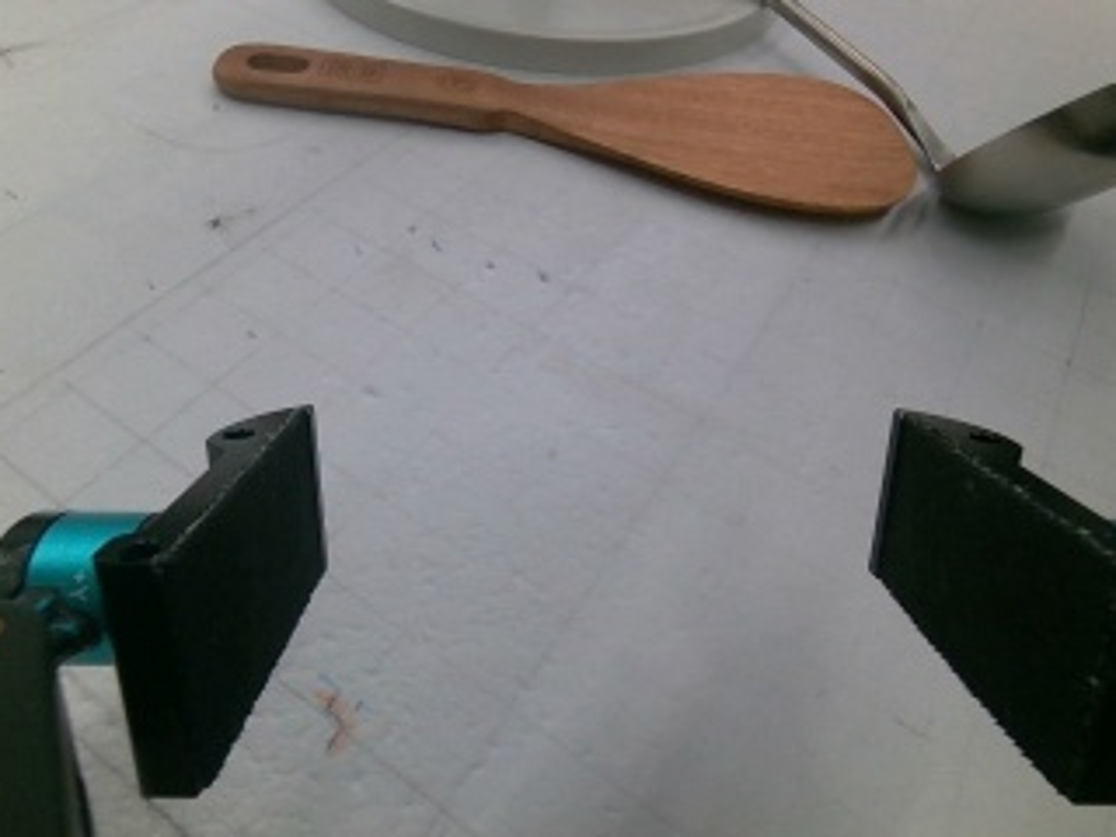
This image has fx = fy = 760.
### A robot computes the horizontal offset from the steel ladle to the wooden rice paddle in image pixels, with x increasing rightward. Is that offset negative or positive?
A. positive
B. negative
B. negative

### Would a gripper nudging the steel ladle straight to the image's vertical midline push it right or left?
A. right
B. left
B. left

